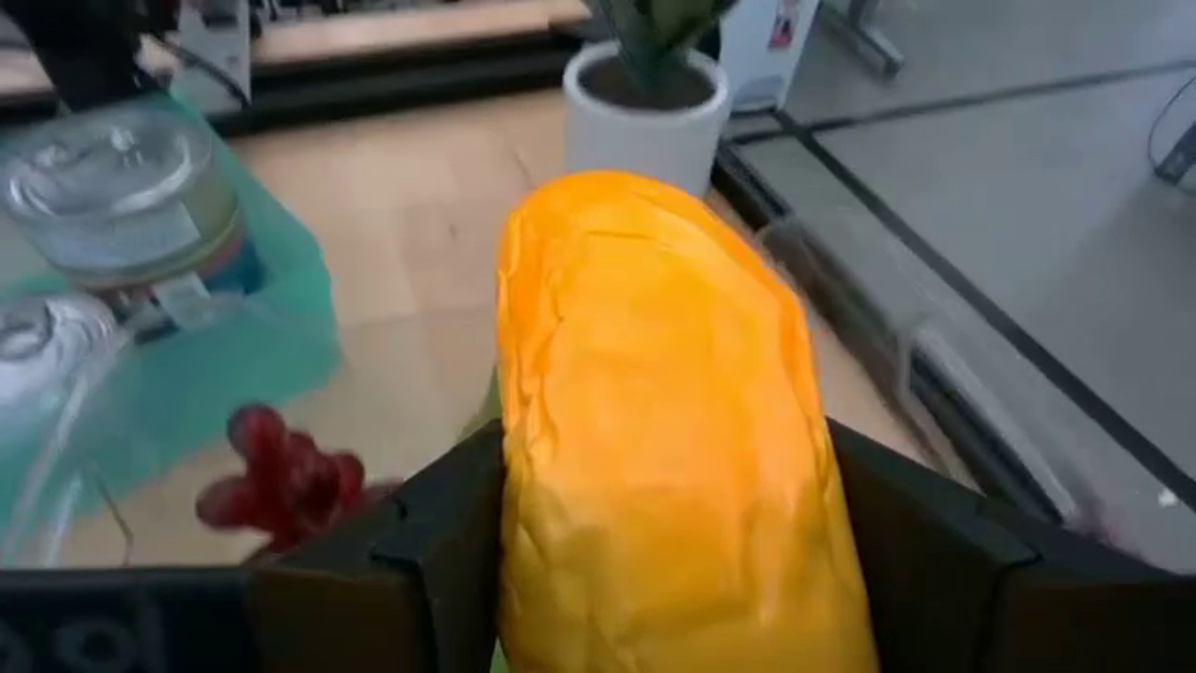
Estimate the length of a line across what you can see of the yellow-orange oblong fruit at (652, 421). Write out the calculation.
Actual span: about 4.6 cm
Edges: (504, 423), (825, 420)
Span in pixels = sqrt((825 - 504)^2 + (423 - 420)^2) = 321 px
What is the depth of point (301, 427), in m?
0.272
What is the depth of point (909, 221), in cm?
177.6
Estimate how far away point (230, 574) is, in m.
0.040
